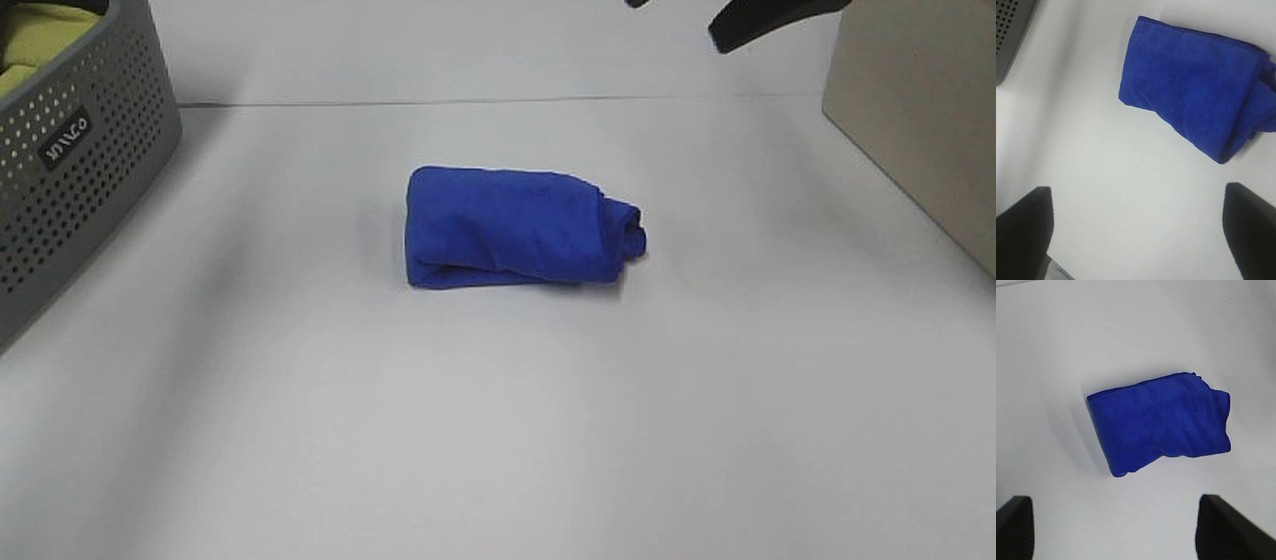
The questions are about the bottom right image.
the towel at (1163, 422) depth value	0.425m
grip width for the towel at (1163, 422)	0.100m
